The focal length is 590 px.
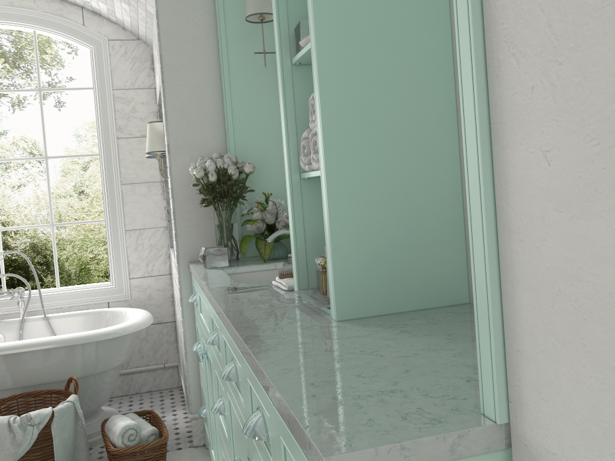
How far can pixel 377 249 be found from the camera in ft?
5.76

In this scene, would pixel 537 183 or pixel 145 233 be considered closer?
pixel 537 183

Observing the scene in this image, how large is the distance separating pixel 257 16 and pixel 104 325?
2.46 meters

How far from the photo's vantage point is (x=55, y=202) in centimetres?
920

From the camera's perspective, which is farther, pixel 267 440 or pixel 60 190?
pixel 60 190

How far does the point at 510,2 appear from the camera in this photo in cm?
84

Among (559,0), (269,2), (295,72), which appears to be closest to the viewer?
(559,0)

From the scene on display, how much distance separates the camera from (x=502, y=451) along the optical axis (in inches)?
37.9

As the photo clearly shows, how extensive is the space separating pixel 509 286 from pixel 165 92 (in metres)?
2.97

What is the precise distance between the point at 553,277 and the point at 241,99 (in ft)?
9.76

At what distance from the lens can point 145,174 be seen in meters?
4.65

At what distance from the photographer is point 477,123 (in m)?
0.91

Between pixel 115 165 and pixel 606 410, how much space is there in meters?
4.34

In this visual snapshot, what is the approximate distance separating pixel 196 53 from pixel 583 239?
3159mm

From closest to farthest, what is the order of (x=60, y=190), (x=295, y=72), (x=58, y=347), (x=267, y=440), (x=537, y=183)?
(x=537, y=183) → (x=267, y=440) → (x=295, y=72) → (x=58, y=347) → (x=60, y=190)

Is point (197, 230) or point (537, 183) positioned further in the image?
point (197, 230)

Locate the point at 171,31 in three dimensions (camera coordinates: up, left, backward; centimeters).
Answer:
(120, 82, -348)

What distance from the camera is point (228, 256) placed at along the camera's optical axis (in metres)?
3.35

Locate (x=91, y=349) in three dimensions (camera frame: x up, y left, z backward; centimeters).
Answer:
(-74, 134, -364)

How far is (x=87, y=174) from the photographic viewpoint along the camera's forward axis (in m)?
9.30

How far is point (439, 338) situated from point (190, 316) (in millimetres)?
2388

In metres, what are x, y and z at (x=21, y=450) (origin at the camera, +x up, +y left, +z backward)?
(-1.08, 1.40, -2.90)

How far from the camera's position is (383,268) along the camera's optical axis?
1.76 metres
